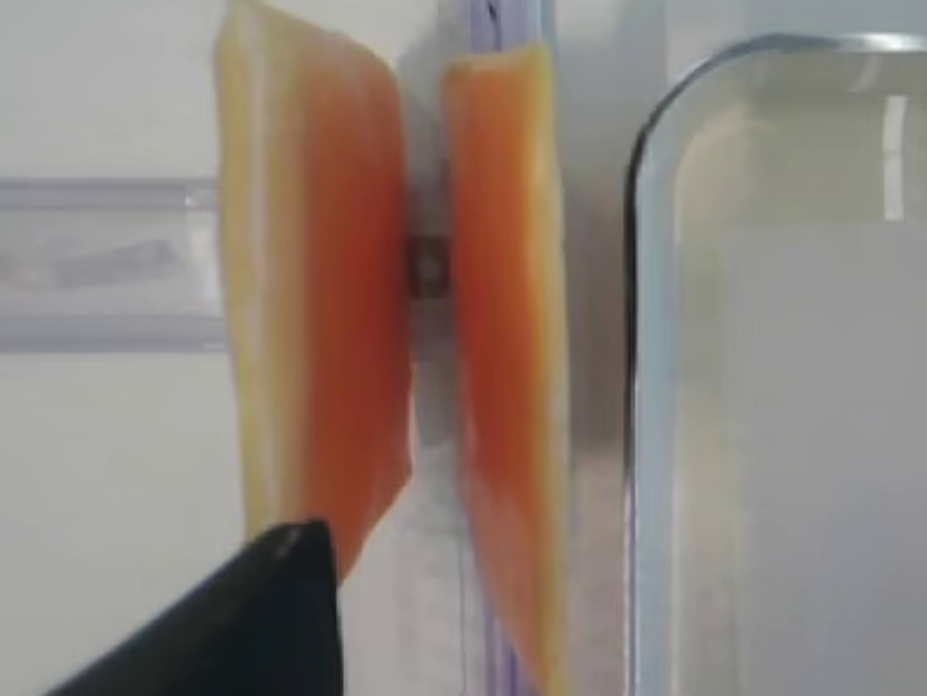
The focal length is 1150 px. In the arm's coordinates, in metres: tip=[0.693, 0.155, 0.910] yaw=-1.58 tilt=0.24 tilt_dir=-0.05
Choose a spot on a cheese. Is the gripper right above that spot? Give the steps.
Cheese: at (382, 365)
Spot straight below the gripper: (626, 362)
Offset right in the picture ≈ -0.043 m
Offset up in the picture ≈ 0.006 m
Picture right, in the arm's axes = (cos(yaw), sin(yaw)) = (cos(-1.58), sin(-1.58)) = (-0.009, -1.000)
Picture up, in the arm's axes = (-sin(yaw), cos(yaw)) = (1.000, -0.009)
Move = offset right * picture right + offset up * picture up = -0.043 * (-0.009, -1.000) + 0.006 * (1.000, -0.009) = (0.006, 0.043) m
Goal = tip + move = (0.693, 0.155) + (0.006, 0.043) = (0.699, 0.198) m
Distance to move = sqrt(0.006^2 + 0.043^2) = 0.043 m
Lined up (within 0.02 m)? 0.043 >= 0.02, so no
